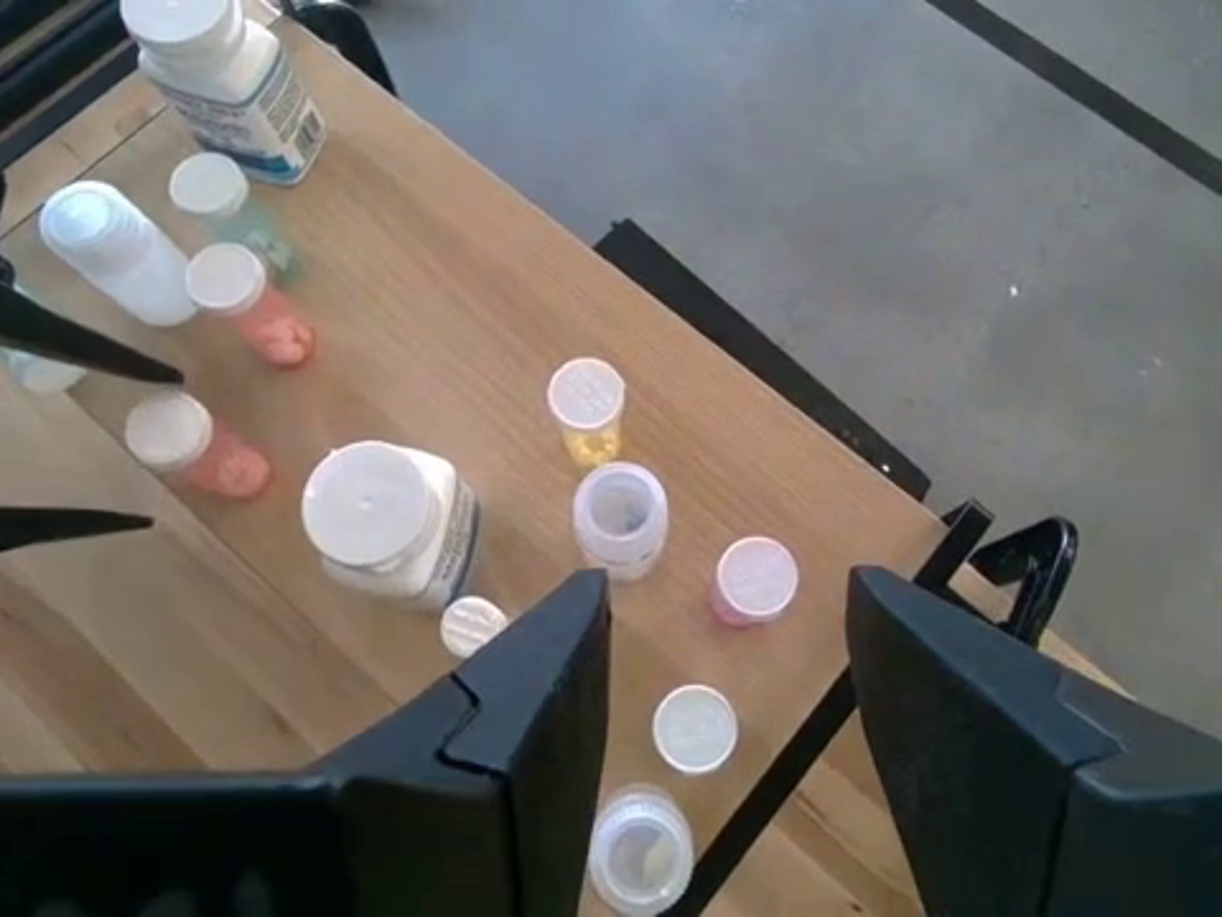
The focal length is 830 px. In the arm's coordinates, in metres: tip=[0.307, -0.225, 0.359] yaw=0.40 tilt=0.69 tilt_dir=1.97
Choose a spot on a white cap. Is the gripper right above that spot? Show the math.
White cap: at (693, 722)
Spot straight below the gripper: (695, 688)
Error right in the picture ≈ -0.001 m
Error up in the picture ≈ -0.010 m
Picture right, in the arm's axes = (cos(yaw), sin(yaw)) = (cos(0.40), sin(0.40)) = (0.921, 0.389)
Picture up, in the arm's axes = (-sin(yaw), cos(yaw)) = (-0.389, 0.921)
Move = error right · picture right + error up · picture up = -0.001 · (0.921, 0.389) + (-0.010) · (-0.389, 0.921) = (0.003, -0.010) m
Target = tip + move = (0.307, -0.225) + (0.003, -0.010) = (0.310, -0.235) m
Distance to move = √(0.003² + (-0.010)²) = 0.010 m
Lined up (within 0.02 m)? 0.010 < 0.02, so yes
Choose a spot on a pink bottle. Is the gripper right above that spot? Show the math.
Pink bottle: at (230, 291)
Spot straight below the gripper: (695, 688)
Error right in the picture ≈ -0.168 m
Error up in the picture ≈ 0.136 m
Picture right, in the arm's axes = (cos(yaw), sin(yaw)) = (cos(0.40), sin(0.40)) = (0.921, 0.389)
Picture up, in the arm's axes = (-sin(yaw), cos(yaw)) = (-0.389, 0.921)
Move = error right · picture right + error up · picture up = -0.168 · (0.921, 0.389) + 0.136 · (-0.389, 0.921) = (-0.208, 0.060) m
Target = tip + move = (0.307, -0.225) + (-0.208, 0.060) = (0.099, -0.165) m
Distance to move = √((-0.208)² + 0.060²) = 0.216 m
Lined up (within 0.02 m)? 0.216 ≥ 0.02, so no
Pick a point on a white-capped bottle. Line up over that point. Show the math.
White-capped bottle: at (100, 233)
Spot straight below the gripper: (695, 688)
Error right in the picture ≈ -0.219 m
Error up in the picture ≈ 0.159 m
Picture right, in the arm's axes = (cos(yaw), sin(yaw)) = (cos(0.40), sin(0.40)) = (0.921, 0.389)
Picture up, in the arm's axes = (-sin(yaw), cos(yaw)) = (-0.389, 0.921)
Move = error right · picture right + error up · picture up = -0.219 · (0.921, 0.389) + 0.159 · (-0.389, 0.921) = (-0.264, 0.061) m
Target = tip + move = (0.307, -0.225) + (-0.264, 0.061) = (0.043, -0.164) m
Distance to move = √((-0.264)² + 0.061²) = 0.271 m
Lined up before moving (within 0.02 m)? 0.271 ≥ 0.02, so no
